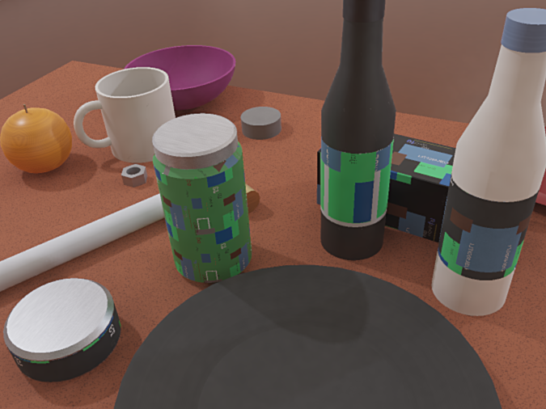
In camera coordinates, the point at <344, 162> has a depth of 446 mm.
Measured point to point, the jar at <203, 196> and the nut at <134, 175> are 217 mm apart.
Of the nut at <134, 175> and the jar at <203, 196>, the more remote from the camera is the nut.
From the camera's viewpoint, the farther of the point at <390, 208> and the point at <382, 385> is the point at <390, 208>.
